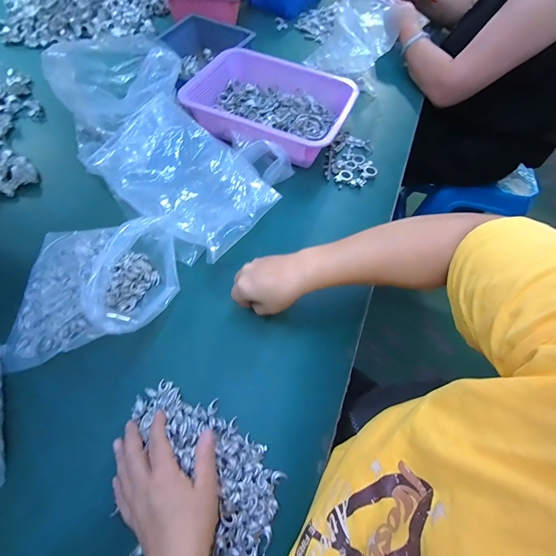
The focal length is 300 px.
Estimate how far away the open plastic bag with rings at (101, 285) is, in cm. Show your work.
Edges: (2, 349), (179, 285)
Physical size: about 25.9 cm
Size in pixels = sqrt((179 - 2)^2 + (349 - 285)^2) = 188 px
Distance = focal length * physical size / size in pixels = 300 * 25.9 / 188 = 41.3 cm
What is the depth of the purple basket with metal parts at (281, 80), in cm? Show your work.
Edges: (192, 77), (339, 129)
Physical size: about 31.8 cm
Size in pixels = sqrt((339 - 192)^2 + (129 - 77)^2) = 156 px
Distance = focal length * physical size / size in pixels = 300 * 31.8 / 156 = 61.2 cm
